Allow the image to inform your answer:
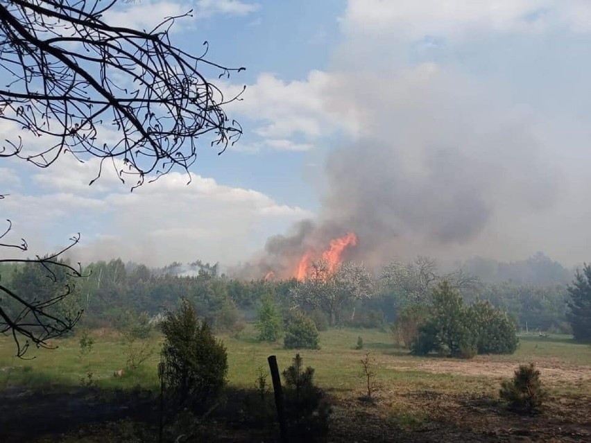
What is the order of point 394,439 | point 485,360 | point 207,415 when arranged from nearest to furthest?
point 394,439 → point 207,415 → point 485,360

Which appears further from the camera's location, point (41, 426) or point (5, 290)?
point (41, 426)

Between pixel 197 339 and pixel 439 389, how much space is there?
8.50 metres

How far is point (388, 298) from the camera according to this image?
66.6m

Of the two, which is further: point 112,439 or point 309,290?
point 309,290

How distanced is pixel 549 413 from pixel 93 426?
429 inches

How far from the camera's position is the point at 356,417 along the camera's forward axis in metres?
10.4

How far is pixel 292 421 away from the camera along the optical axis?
7895 mm

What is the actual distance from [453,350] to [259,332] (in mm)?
18093

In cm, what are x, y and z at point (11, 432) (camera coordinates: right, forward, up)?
(-624, 931, -464)

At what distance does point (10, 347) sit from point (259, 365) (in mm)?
15795

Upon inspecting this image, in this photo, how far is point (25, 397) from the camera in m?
13.0

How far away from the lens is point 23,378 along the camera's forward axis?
50.4ft

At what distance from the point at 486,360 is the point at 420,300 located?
31786mm

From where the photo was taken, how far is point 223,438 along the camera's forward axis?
8.78 meters

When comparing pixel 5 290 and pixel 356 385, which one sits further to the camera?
pixel 356 385

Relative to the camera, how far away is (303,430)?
7.76 meters

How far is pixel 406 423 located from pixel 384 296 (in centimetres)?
5871

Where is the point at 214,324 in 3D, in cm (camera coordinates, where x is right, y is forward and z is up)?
(-875, 4591, -1111)

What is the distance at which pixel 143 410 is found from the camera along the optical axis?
1117 centimetres

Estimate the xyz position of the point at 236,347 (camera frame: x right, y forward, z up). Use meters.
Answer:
(-4.33, 31.33, -9.32)

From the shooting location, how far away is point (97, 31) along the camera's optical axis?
243 cm

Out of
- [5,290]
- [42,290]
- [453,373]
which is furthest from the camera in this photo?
[42,290]
